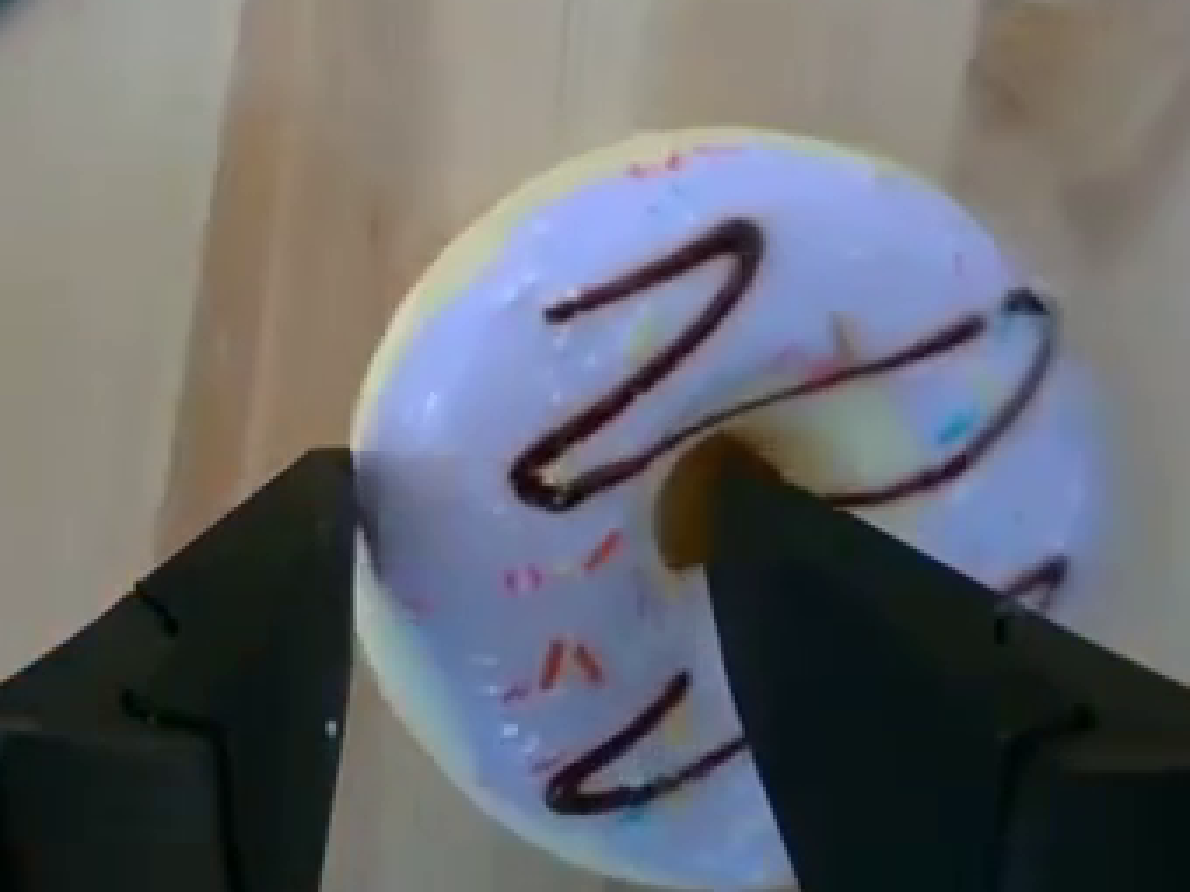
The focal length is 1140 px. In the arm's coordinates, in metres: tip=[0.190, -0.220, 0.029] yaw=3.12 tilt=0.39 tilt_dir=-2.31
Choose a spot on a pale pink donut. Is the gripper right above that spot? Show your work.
Pale pink donut: pixel (505, 439)
Spot straight below the gripper: (549, 507)
Offset right in the picture ≈ -0.005 m
Offset up in the picture ≈ 0.007 m
Picture right, in the arm's axes = (cos(yaw), sin(yaw)) = (cos(3.12), sin(3.12)) = (-1.000, 0.022)
Picture up, in the arm's axes = (-sin(yaw), cos(yaw)) = (-0.022, -1.000)
Move = offset right × picture right + offset up × picture up = -0.005 × (-1.000, 0.022) + 0.007 × (-0.022, -1.000) = (0.005, -0.007) m
Target = tip + move = (0.190, -0.220) + (0.005, -0.007) = (0.195, -0.227) m
Distance to move = √(0.005² + (-0.007)²) = 0.009 m
Lined up (within 0.02 m)? 0.009 < 0.02, so yes
